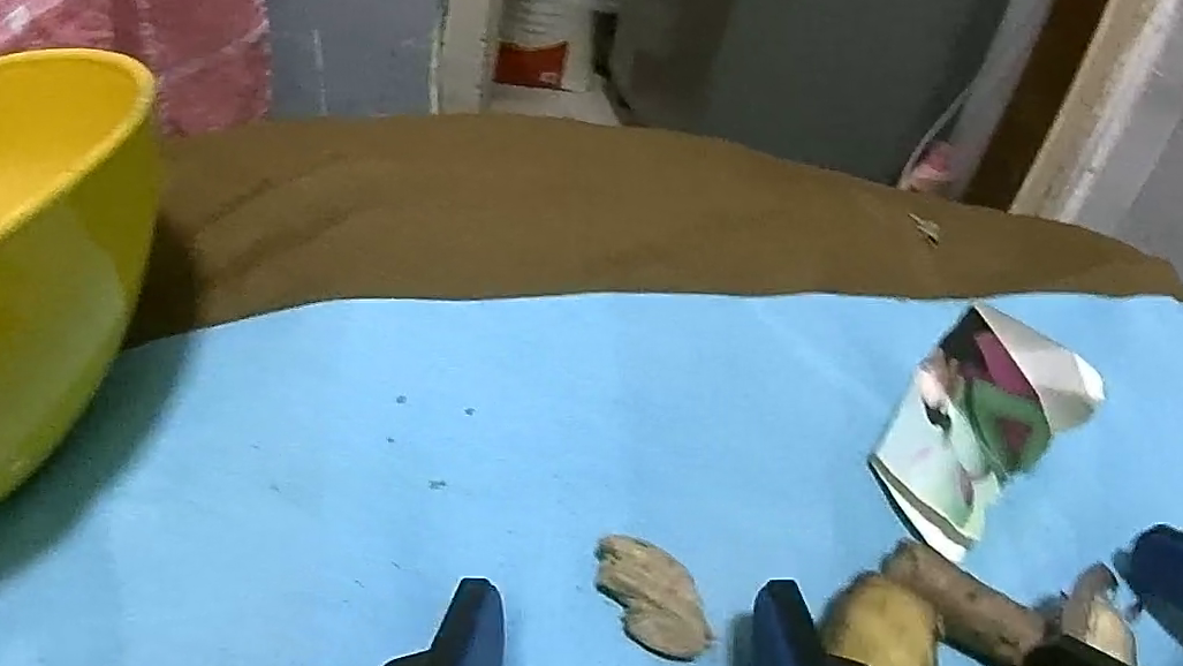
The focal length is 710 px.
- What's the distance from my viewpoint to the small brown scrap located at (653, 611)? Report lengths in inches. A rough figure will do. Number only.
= 5
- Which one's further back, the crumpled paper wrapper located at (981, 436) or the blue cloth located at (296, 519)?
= crumpled paper wrapper
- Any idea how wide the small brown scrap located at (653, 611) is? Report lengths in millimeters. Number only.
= 15
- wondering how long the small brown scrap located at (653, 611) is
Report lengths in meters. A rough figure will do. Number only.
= 0.03
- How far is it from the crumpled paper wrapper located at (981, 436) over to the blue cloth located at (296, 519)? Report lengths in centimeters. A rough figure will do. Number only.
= 16
